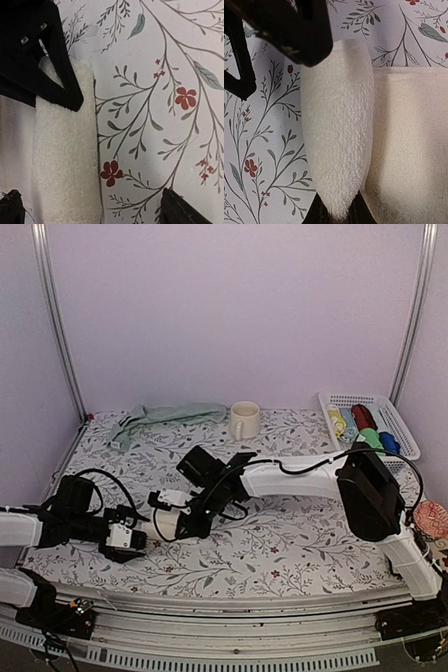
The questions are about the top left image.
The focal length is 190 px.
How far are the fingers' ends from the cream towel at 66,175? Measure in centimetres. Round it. Around 3 cm
